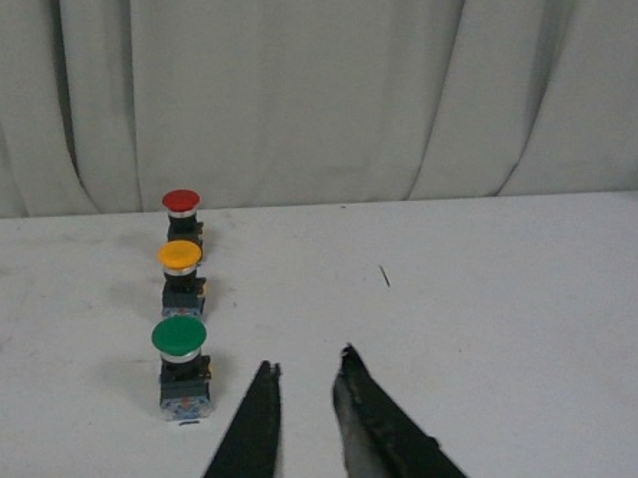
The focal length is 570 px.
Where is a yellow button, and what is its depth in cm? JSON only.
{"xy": [181, 253], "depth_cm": 49.0}
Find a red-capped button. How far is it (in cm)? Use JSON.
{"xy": [177, 200], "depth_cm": 57.7}
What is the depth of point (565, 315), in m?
0.524
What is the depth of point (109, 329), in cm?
52.2
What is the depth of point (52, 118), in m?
0.620
